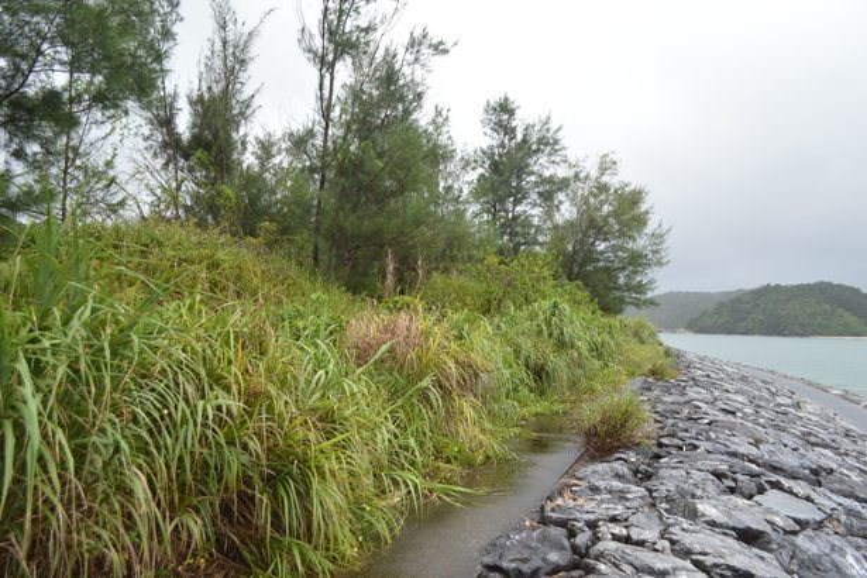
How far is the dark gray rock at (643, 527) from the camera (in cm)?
277.7
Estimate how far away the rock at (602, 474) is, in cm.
368.2
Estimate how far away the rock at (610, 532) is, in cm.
267.8
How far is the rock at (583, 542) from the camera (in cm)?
259.2
